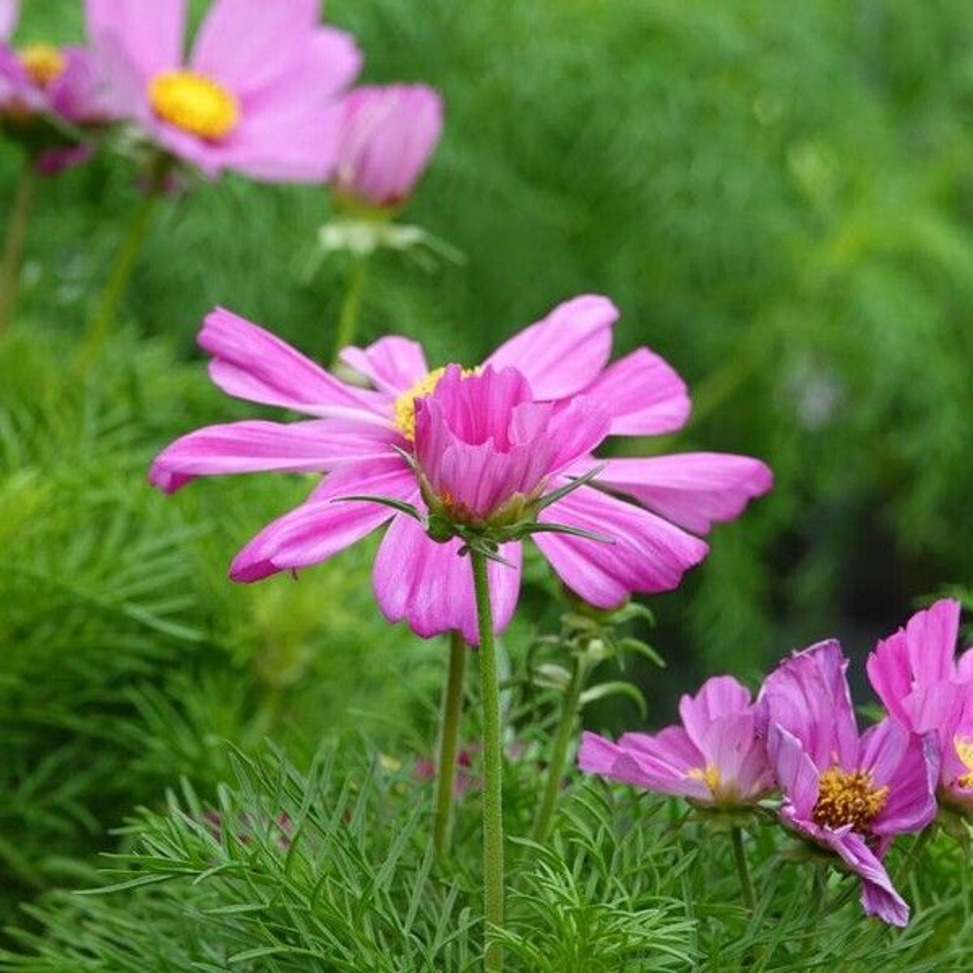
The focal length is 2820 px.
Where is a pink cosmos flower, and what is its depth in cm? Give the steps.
Pixel: (390, 432)
Edges: (175, 441), (764, 490)
Size in pixels = √((764 - 175)² + (490 - 441)²) = 591 px
Real size ≈ 6.7 cm
Depth = focal length × real size / size in pixels = 2820 × 6.7 / 591 = 32.0 cm
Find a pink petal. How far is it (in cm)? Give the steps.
Pixel: (266, 450)
Edges: (153, 466), (390, 437)
Size in pixels = √((390 - 153)² + (466 - 437)²) = 239 px
Real size ≈ 2.7 cm
Depth = focal length × real size / size in pixels = 2820 × 2.7 / 239 = 31.9 cm
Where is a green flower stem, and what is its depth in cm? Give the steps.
Pixel: (490, 764)
Edges: (480, 553), (497, 972)
Size in pixels = √((497 - 480)² + (972 - 553)²) = 419 px
Real size ≈ 4.4 cm
Depth = focal length × real size / size in pixels = 2820 × 4.4 / 419 = 29.6 cm
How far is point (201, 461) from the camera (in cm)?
30.8
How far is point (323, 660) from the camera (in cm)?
45.7
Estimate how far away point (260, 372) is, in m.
0.324
